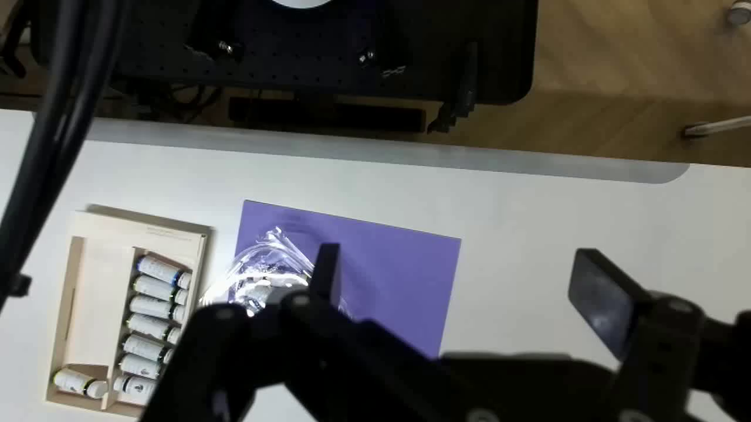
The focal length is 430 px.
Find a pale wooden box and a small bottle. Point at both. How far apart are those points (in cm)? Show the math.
Pale wooden box: pixel (115, 235), depth ≈ 61.2 cm
Small bottle: pixel (74, 381), depth ≈ 60.7 cm
Difference across the image ≈ 21.4 cm
Depth difference = 61.2 - 60.7 = 0.5 cm
Straight-line distance = √(difference across the image² + depth difference²) = √(21.4² + 0.5²) = 21.4 cm
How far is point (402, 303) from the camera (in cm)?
65.2
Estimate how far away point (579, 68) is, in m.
1.569
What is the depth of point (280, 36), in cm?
60.7
